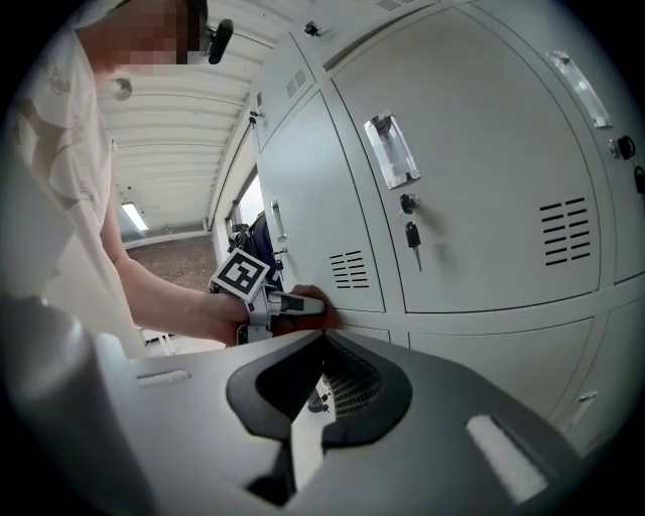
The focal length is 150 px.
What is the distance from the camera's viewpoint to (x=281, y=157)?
315mm

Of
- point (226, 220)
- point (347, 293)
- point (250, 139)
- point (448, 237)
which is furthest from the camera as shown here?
point (226, 220)

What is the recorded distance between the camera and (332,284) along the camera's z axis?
0.277 metres

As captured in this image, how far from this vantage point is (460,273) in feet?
0.446

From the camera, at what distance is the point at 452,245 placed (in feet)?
0.455

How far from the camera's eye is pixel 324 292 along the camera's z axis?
0.974ft

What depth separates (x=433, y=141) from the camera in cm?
12.5

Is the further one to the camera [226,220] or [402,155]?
[226,220]

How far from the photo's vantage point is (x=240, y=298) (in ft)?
0.619

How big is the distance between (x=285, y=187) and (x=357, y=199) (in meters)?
0.190

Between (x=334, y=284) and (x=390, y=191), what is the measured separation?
0.178 meters

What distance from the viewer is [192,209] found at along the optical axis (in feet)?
9.831

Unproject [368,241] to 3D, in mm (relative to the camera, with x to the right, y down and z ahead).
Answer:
(62, -20, 211)

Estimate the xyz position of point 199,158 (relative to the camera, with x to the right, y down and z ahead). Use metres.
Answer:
(-1.928, -1.490, 1.706)

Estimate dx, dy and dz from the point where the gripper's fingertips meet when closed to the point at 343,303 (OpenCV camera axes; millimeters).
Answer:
(40, 33, 159)

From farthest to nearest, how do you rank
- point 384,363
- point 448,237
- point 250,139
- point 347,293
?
1. point 250,139
2. point 347,293
3. point 448,237
4. point 384,363

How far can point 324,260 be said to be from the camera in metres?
0.280

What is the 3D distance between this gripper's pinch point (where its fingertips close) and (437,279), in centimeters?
15.0

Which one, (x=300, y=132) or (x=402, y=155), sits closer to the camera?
(x=402, y=155)

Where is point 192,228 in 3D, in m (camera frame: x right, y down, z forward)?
(-3.823, -0.799, 3.585)

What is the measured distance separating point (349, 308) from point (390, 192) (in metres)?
0.196

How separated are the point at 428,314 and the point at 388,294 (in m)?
0.060

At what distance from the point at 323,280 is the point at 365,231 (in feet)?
0.428

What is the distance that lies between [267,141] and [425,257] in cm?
46.0

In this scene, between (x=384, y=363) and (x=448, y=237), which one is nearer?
(x=384, y=363)

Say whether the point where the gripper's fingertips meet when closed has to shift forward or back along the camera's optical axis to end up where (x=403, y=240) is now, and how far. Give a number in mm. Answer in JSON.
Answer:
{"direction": "forward", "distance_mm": 69}

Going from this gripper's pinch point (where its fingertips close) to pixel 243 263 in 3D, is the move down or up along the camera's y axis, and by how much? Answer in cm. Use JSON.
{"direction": "up", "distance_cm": 4.2}
